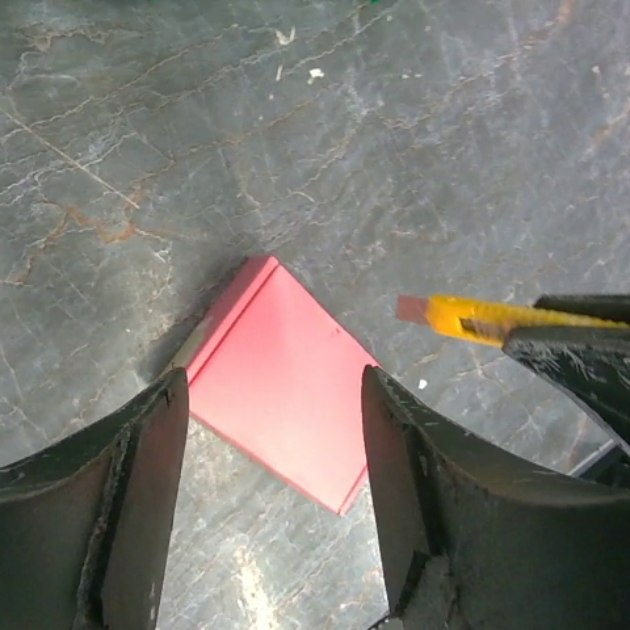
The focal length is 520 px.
Moving straight along its axis, the tool tip reaches the level of the yellow utility knife after 5.6 cm.
To line the gripper up with the yellow utility knife, it needs to move 8.3 cm right.
